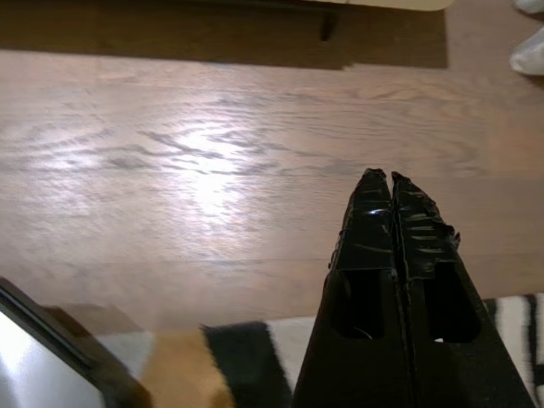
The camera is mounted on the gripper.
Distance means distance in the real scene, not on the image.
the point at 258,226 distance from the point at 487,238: 37.6 cm
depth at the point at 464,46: 81.4 cm
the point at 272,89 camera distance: 76.6 cm
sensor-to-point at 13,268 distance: 70.0 cm
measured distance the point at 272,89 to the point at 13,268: 44.2 cm
